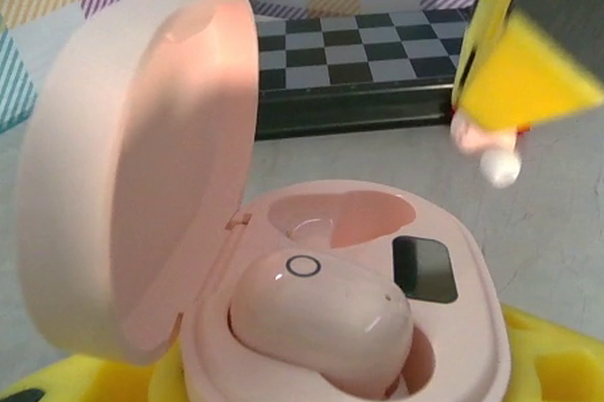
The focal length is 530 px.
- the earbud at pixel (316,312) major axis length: 2.5 cm.
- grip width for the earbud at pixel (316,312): 1.5 cm.
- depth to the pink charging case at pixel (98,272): 6.1 cm.
